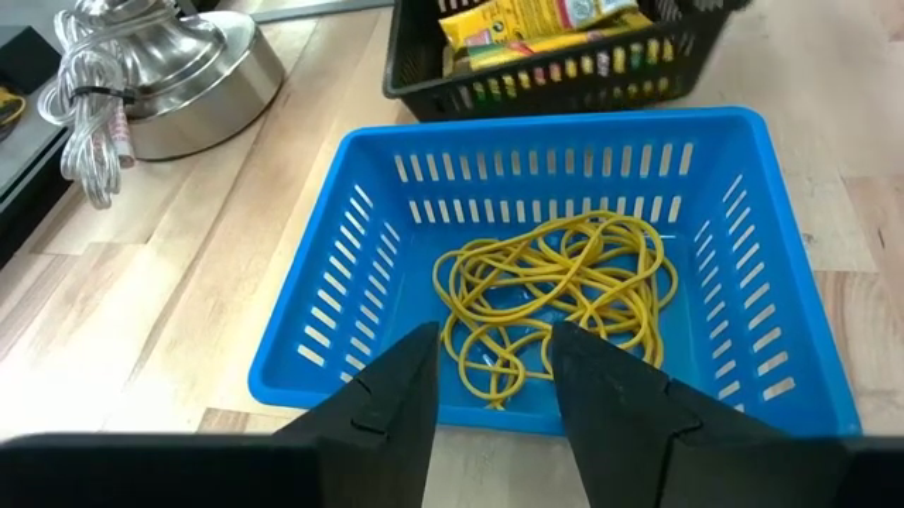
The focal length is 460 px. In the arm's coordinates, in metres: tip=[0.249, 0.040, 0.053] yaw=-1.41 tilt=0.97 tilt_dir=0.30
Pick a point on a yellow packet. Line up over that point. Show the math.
Yellow packet: pixel (485, 26)
Where the gripper would land: (523, 416)
Gap right in the picture ≈ 0.001 m
Gap up in the picture ≈ 0.186 m
Picture right, in the arm's axes = (cos(yaw), sin(yaw)) = (cos(-1.41), sin(-1.41)) = (0.160, -0.987)
Picture up, in the arm's axes = (-sin(yaw), cos(yaw)) = (0.987, 0.160)
Move = gap right * picture right + gap up * picture up = 0.001 * (0.160, -0.987) + 0.186 * (0.987, 0.160) = (0.184, 0.029) m
New position = tip + move = (0.249, 0.040) + (0.184, 0.029) = (0.433, 0.069) m
Length of the move = sqrt(0.184^2 + 0.029^2) = 0.186 m
Lined up to begin with (within 0.02 m)? 0.186 >= 0.02, so no
